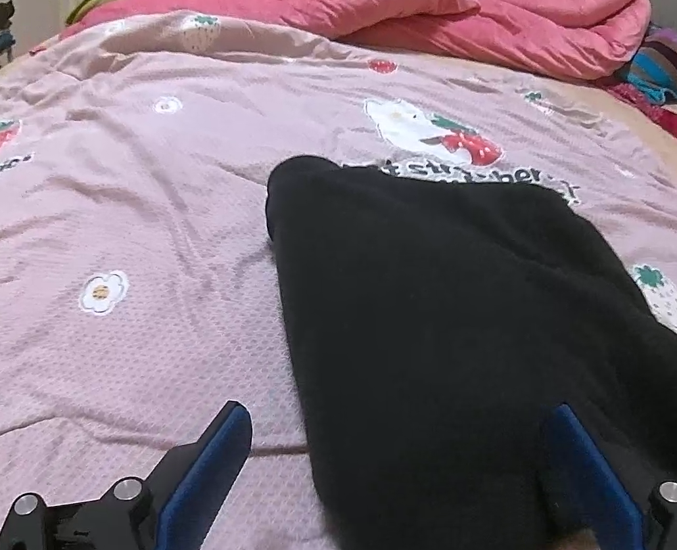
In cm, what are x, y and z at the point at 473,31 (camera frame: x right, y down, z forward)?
(29.3, -58.0, 79.1)

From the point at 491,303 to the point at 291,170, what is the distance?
0.522 ft

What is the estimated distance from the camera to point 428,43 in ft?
2.543

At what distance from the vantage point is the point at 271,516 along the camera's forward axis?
14.7 cm

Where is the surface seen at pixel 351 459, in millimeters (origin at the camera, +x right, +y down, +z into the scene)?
(3, 63, 128)

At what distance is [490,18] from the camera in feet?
2.667

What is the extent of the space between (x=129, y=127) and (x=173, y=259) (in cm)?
19.1

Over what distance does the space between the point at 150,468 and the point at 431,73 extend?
0.639 meters

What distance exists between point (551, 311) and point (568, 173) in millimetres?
313

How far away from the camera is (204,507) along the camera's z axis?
0.257ft

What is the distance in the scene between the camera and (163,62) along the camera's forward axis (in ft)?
1.511

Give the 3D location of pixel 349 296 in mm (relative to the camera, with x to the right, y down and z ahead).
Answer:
(5, 9, 174)

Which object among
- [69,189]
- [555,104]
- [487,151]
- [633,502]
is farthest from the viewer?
[555,104]

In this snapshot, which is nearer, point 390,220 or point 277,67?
point 390,220

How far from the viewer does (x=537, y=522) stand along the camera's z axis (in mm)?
104

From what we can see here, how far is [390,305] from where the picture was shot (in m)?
0.165

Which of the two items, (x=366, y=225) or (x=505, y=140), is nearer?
(x=366, y=225)

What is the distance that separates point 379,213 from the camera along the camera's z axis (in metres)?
0.216

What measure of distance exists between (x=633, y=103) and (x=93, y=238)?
133.4 centimetres

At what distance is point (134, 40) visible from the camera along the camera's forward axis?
0.456 metres

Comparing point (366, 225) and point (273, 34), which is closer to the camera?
point (366, 225)

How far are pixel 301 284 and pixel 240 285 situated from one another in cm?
6.3

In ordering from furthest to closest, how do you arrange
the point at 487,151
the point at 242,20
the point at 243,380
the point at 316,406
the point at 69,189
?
the point at 242,20 > the point at 487,151 > the point at 69,189 > the point at 243,380 > the point at 316,406
